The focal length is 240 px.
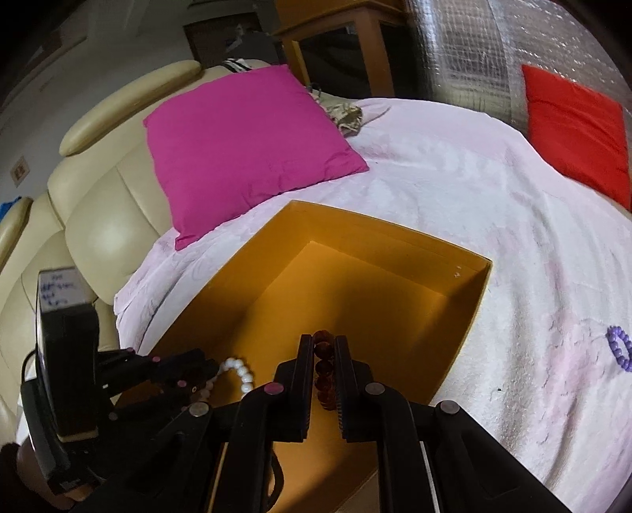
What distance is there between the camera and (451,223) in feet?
0.851

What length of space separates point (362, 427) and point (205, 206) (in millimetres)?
410

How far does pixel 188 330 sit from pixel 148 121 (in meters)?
0.523

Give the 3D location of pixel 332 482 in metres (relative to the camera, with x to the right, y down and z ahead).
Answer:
(0.009, 0.144, 0.126)

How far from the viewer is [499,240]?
0.732 feet

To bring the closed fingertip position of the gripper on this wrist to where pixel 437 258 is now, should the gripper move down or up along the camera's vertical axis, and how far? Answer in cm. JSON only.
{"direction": "up", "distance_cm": 5.1}

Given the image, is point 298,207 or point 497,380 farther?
point 298,207

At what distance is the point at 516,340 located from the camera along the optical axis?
151mm

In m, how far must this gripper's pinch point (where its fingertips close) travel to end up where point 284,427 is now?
0.065

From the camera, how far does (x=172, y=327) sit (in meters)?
0.192

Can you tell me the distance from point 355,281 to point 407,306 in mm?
56

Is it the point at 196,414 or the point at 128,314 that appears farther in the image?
the point at 128,314

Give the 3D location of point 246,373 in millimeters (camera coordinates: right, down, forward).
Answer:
(-66, 86, 200)

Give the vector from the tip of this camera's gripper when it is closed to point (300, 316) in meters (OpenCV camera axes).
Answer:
(-0.020, -0.001, 0.096)

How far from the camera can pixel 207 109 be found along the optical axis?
355 millimetres

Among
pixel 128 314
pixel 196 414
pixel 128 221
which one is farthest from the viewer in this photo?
pixel 128 221

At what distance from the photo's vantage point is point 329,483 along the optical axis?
0.415 feet

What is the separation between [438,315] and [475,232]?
0.135m

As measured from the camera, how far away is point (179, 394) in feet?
0.437

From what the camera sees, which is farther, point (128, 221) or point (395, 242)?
point (128, 221)

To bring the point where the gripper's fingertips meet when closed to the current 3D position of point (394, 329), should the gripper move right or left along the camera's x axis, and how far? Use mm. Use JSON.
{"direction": "right", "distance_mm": 60}

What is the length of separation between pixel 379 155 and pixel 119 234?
59.3cm

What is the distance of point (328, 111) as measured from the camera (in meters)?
0.467

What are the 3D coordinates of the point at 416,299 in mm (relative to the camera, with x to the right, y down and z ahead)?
(85, 18, 199)

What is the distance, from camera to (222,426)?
6.3 cm

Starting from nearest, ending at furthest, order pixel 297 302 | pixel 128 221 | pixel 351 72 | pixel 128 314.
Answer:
pixel 297 302
pixel 128 314
pixel 128 221
pixel 351 72

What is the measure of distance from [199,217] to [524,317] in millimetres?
474
